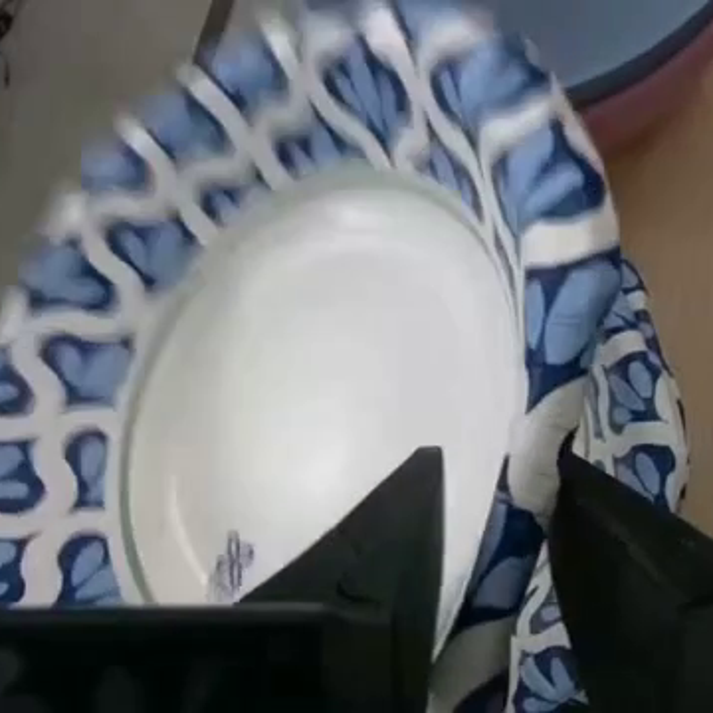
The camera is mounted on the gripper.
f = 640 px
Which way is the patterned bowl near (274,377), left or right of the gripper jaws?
The answer is left.
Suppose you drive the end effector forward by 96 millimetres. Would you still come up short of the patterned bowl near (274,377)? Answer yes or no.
No.
